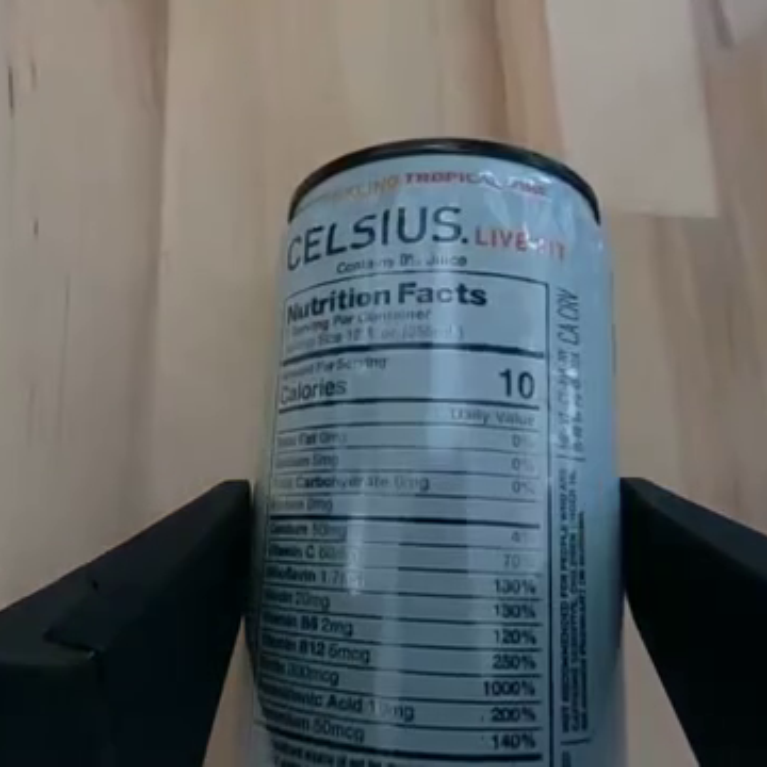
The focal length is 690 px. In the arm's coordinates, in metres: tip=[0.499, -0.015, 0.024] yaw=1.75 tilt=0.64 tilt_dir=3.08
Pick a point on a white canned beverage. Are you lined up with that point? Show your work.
White canned beverage: at (435, 614)
Going straight down, the gripper lands at: (441, 504)
Gap right in the picture ≈ -0.008 m
Gap up in the picture ≈ -0.015 m
Picture right, in the arm's axes = (cos(yaw), sin(yaw)) = (cos(1.75), sin(1.75)) = (-0.178, 0.984)
Picture up, in the arm's axes = (-sin(yaw), cos(yaw)) = (-0.984, -0.178)
Move = gap right · picture right + gap up · picture up = -0.008 · (-0.178, 0.984) + (-0.015) · (-0.984, -0.178) = (0.016, -0.005) m
New position = tip + move = (0.499, -0.015) + (0.016, -0.005) = (0.515, -0.020) m
Distance to move = √(0.016² + (-0.005)²) = 0.017 m
Lined up (within 0.02 m)? 0.017 < 0.02, so yes
